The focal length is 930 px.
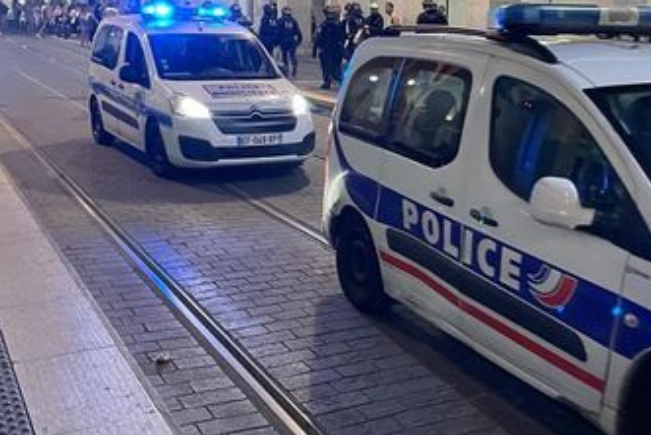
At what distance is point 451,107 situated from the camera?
15.7 ft

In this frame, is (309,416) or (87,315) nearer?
(309,416)

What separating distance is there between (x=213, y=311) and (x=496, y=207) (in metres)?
2.35

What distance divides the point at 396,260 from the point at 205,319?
131cm

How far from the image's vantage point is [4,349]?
17.3 ft

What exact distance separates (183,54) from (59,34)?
43.4m

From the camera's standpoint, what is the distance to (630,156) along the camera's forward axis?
11.7ft

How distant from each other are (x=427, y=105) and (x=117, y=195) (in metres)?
5.17

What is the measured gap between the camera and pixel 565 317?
3766mm

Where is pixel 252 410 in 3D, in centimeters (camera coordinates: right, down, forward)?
(-34, 92, 452)

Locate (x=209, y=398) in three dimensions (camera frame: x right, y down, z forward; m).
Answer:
(-0.57, 0.89, 4.67)

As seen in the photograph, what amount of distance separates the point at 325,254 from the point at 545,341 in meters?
3.44

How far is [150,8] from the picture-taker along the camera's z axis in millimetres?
11555

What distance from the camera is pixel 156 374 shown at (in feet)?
16.4

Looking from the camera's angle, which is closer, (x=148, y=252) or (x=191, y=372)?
(x=191, y=372)

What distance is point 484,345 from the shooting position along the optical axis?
4.44m

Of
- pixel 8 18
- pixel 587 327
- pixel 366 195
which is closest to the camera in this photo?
pixel 587 327

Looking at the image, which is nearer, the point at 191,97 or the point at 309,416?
the point at 309,416

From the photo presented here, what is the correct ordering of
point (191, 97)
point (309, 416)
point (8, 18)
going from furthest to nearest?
point (8, 18)
point (191, 97)
point (309, 416)

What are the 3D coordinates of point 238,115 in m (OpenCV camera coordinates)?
(-0.92, -1.09, 9.91)

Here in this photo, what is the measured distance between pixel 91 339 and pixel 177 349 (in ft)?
1.69

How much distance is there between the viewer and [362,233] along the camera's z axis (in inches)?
222

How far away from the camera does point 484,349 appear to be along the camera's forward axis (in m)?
4.45
